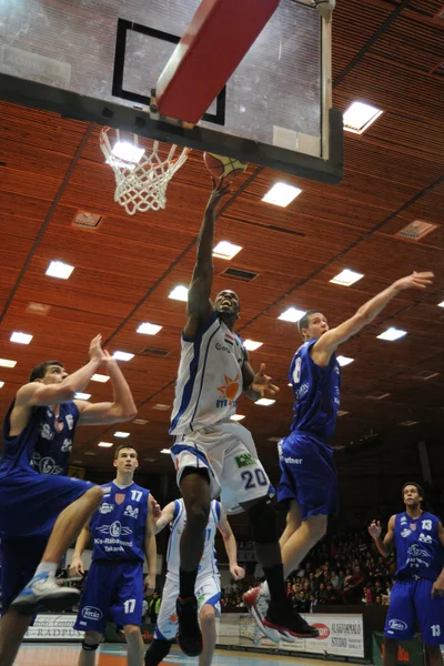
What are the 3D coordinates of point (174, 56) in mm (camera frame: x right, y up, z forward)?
(-274, 1606, 4191)

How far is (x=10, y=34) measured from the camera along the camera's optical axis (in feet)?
14.8

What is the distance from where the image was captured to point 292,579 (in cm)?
2450

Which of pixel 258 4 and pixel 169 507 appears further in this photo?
pixel 169 507

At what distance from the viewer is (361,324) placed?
16.7 ft

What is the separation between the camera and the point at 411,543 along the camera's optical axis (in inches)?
343

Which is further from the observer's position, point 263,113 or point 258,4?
point 263,113

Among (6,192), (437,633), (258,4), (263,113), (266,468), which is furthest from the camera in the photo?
(266,468)

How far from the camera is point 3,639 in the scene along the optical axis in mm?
4410

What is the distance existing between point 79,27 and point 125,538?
16.3ft

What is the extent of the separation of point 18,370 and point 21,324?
9.68ft

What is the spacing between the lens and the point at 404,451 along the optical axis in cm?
2381

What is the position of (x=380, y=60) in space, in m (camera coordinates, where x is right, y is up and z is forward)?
(1.64, 2.82, 7.49)

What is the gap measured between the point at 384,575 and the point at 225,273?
11.8 m

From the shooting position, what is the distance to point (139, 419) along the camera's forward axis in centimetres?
2088

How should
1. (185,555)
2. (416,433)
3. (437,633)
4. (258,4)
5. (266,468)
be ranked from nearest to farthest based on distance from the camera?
(258,4) < (185,555) < (437,633) < (416,433) < (266,468)

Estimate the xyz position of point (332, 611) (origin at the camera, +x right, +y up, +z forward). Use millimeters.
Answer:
(2367, -5958, 15492)

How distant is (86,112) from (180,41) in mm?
752

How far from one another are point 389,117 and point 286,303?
5.28 meters

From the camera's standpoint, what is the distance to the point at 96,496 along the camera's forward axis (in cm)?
454

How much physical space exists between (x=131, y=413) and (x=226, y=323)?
1463mm

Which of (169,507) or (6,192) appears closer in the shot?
(169,507)

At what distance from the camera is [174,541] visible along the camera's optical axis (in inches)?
309
